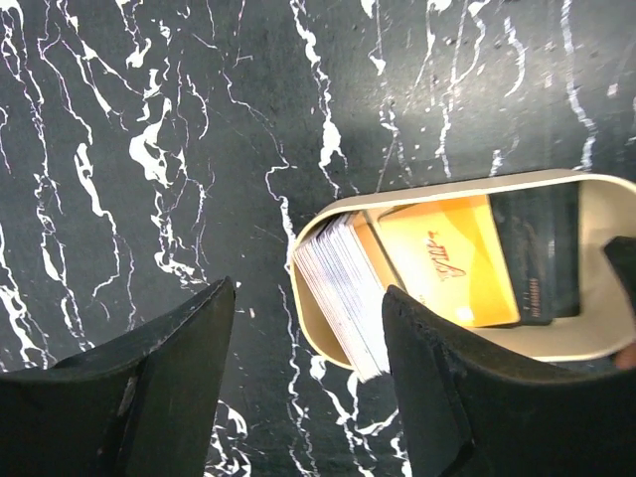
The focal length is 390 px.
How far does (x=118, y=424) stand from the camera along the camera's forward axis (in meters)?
0.064

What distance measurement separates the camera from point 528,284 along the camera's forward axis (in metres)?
0.246

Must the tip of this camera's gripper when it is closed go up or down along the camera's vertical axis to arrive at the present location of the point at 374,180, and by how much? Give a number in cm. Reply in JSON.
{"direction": "up", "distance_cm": 5.7}

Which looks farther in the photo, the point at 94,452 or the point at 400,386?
the point at 400,386

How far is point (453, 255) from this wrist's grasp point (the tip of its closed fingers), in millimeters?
120

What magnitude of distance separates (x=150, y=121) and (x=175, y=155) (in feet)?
0.089

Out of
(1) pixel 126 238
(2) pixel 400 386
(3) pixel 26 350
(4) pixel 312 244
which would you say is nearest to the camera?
(2) pixel 400 386

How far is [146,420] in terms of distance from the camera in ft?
0.243

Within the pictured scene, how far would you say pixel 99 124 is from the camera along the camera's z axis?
0.266 metres

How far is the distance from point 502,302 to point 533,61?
0.451 ft

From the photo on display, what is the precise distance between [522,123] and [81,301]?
13.35 inches

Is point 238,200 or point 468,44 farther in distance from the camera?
point 238,200

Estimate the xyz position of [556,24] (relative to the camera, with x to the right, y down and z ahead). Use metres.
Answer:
(0.132, -0.116, 0.206)

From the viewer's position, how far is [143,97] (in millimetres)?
256

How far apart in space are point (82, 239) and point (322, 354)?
0.204 m

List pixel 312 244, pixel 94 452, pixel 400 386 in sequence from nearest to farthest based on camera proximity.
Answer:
pixel 94 452, pixel 400 386, pixel 312 244

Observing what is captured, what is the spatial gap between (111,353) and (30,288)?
30.3cm

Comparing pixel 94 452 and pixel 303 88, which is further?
pixel 303 88

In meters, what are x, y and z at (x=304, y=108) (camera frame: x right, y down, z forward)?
(-0.004, -0.082, 0.241)

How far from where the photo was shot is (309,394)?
298 mm

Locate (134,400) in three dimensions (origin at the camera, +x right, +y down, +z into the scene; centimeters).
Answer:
(-3.2, 2.9, 6.9)

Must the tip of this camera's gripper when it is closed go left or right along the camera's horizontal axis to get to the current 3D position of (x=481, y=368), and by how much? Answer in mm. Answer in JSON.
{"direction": "right", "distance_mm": 32}

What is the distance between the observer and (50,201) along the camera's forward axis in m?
0.290

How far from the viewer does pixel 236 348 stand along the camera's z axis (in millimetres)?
298

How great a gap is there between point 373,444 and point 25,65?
37.2cm

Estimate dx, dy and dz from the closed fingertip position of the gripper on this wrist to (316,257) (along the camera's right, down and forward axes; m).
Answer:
(0.005, -0.010, 0.051)

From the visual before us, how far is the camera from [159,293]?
0.971 ft
